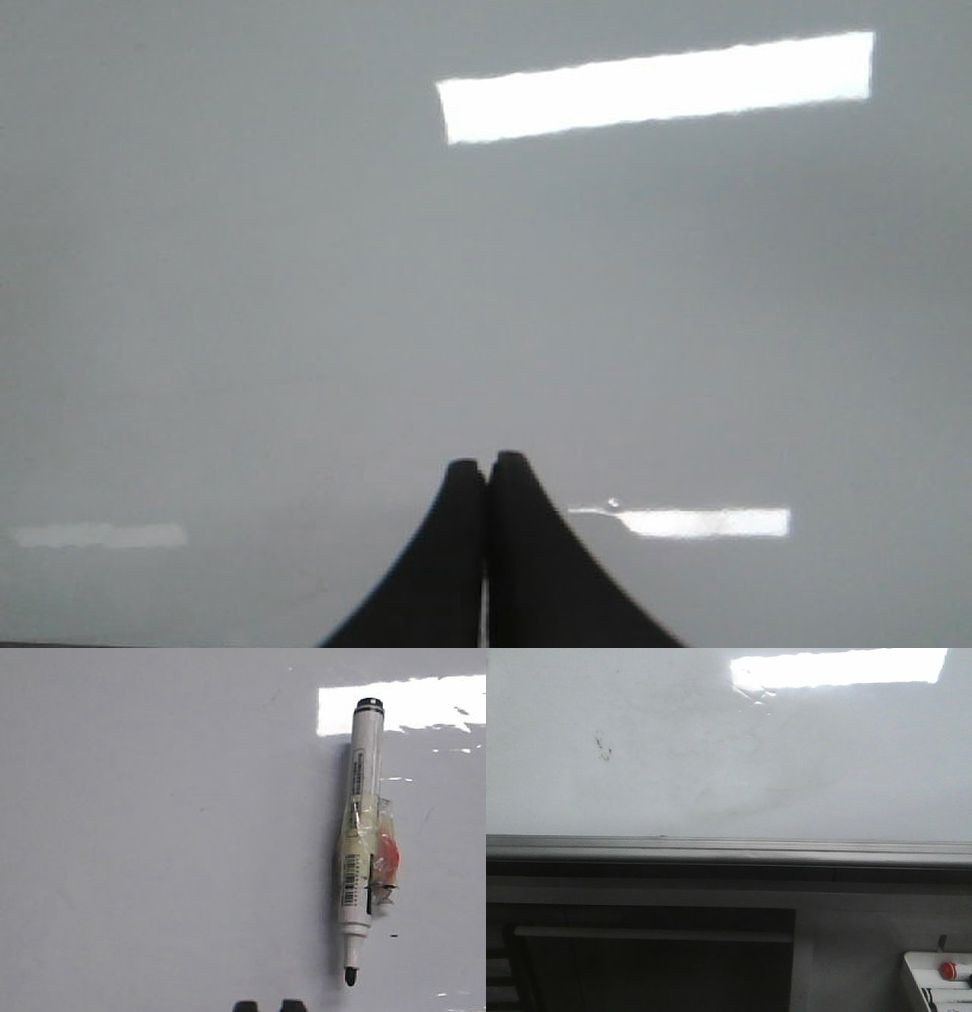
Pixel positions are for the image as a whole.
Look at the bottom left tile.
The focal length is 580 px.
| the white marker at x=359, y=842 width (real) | 16 mm |
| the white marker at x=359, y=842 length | 135 mm |
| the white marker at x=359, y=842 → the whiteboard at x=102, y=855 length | 123 mm |
